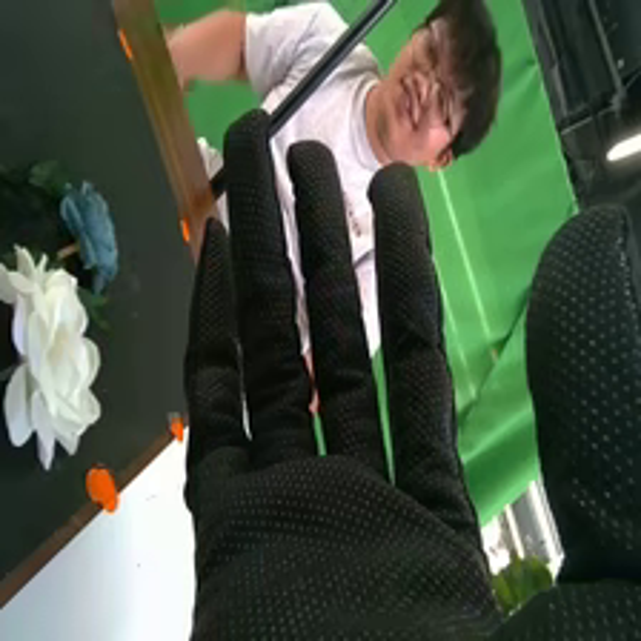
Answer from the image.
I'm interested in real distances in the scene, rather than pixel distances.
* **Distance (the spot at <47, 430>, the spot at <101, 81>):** 0.25 m
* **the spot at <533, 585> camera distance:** 2.78 m
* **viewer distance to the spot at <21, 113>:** 0.23 m
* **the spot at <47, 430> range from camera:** 0.18 m
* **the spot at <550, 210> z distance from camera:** 1.43 m
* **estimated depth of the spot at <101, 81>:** 0.33 m
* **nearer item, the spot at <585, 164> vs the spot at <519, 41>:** The spot at <519, 41>
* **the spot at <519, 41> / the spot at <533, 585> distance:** 2.62 m
